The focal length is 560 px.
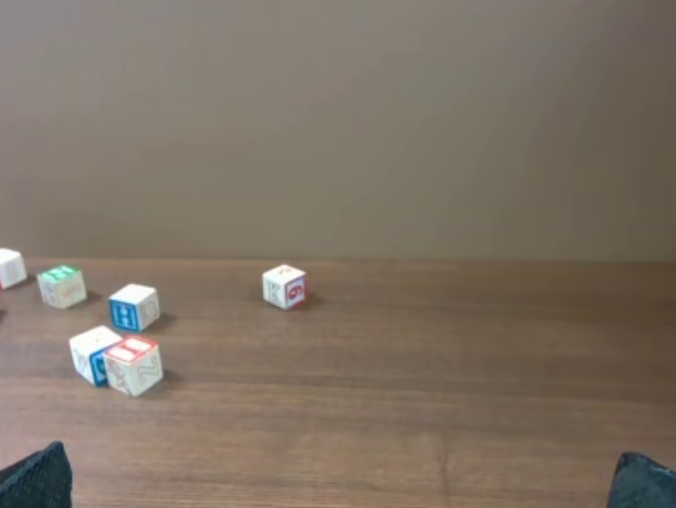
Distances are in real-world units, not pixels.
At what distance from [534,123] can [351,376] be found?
0.33 metres

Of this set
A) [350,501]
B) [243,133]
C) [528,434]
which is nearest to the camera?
[350,501]

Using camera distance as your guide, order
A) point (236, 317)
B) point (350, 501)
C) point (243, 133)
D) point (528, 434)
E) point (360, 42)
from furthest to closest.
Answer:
point (243, 133), point (360, 42), point (236, 317), point (528, 434), point (350, 501)

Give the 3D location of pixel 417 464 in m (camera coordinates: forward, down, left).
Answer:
(0.346, 0.132, -0.050)

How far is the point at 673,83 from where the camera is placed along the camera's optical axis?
558 mm

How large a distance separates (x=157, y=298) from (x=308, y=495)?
294mm

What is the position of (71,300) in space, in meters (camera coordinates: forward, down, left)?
(0.537, 0.045, 0.258)

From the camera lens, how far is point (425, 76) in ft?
1.84

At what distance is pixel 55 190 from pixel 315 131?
300 millimetres

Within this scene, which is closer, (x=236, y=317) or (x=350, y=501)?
(x=350, y=501)

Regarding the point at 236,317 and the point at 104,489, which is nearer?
the point at 104,489

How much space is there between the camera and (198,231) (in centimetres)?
64.0

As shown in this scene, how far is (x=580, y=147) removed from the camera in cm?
58.7

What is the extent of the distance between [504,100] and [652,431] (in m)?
0.34

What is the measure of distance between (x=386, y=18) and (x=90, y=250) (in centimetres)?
41.7

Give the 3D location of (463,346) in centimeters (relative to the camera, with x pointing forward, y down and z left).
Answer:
(47.0, 7.9, -10.6)

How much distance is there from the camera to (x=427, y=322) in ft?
1.66

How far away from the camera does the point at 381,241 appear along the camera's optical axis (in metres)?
0.64

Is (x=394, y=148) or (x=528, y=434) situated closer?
(x=528, y=434)

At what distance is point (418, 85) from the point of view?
565mm

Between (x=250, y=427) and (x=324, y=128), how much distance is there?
0.33m

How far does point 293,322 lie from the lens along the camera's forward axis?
506mm

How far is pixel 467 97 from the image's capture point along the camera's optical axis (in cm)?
56.9
